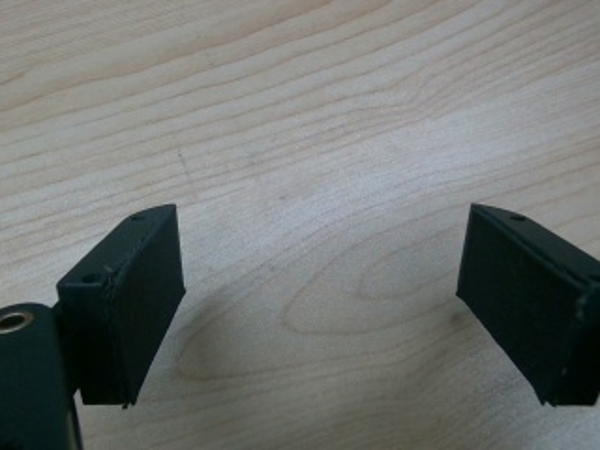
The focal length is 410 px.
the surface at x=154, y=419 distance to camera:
0.096 metres
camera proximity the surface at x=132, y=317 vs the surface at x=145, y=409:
the surface at x=132, y=317
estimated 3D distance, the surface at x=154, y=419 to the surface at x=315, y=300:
0.049 metres
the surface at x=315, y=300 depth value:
0.108 metres
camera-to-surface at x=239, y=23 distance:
0.163 metres
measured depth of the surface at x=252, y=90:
0.145 metres
